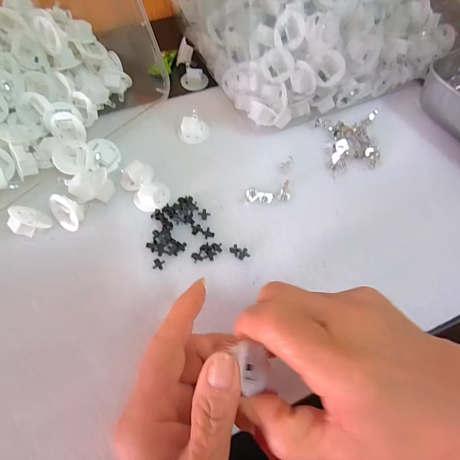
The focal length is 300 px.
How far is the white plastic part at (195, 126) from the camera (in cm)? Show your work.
Opposite edges: (183, 116), (203, 141)
True span ≈ 3.3 cm
Span in the image = sqrt((203 - 183)^2 + (141 - 116)^2) = 32 px
Depth = focal length * true span / span in the image = 300 * 3.3 / 32 = 30.9 cm
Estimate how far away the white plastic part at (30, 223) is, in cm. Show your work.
Opposite edges: (7, 212), (53, 222)
True span ≈ 4.0 cm
Span in the image = sqrt((53 - 7)^2 + (222 - 212)^2) = 47 px
Depth = focal length * true span / span in the image = 300 * 4.0 / 47 = 25.5 cm
